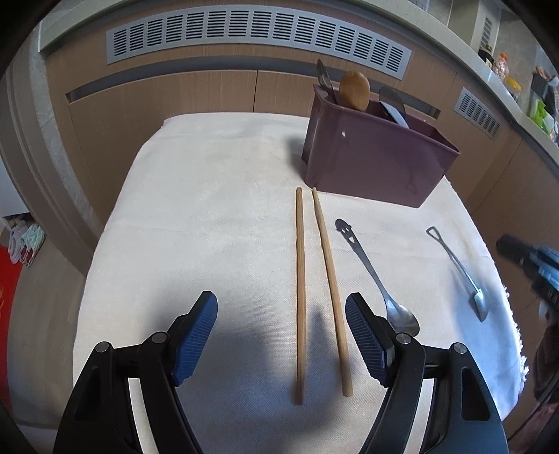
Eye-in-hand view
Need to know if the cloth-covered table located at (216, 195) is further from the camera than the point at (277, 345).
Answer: yes
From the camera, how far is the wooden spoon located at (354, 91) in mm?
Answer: 144 mm
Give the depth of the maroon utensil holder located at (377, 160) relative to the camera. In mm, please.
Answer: 200 mm
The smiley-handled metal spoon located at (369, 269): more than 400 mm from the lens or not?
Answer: no
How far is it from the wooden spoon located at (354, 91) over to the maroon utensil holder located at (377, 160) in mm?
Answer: 81 mm
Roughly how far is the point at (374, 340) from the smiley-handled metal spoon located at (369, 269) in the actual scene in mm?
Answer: 120 mm
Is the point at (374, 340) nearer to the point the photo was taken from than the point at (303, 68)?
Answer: yes
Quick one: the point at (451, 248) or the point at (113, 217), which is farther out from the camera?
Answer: the point at (451, 248)
